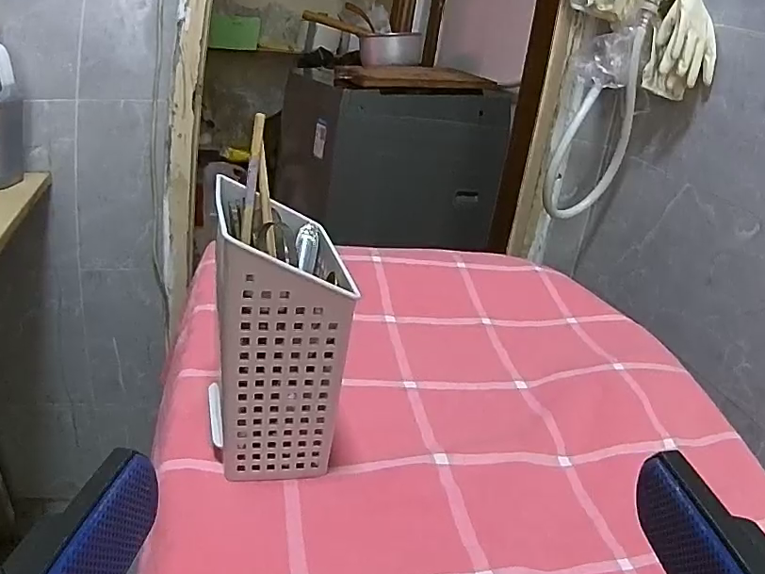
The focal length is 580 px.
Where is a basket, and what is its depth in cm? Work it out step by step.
Pixel: (284, 323)
Edges: (220, 327), (352, 326)
Span in pixels = sqrt((352 - 220)^2 + (327 - 326)^2) = 132 px
Physical span: about 7.3 cm
Depth = focal length * physical span / span in pixels = 580 * 7.3 / 132 = 32.1 cm
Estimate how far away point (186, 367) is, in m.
0.453
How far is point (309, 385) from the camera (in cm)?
33.6
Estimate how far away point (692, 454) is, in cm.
43.0
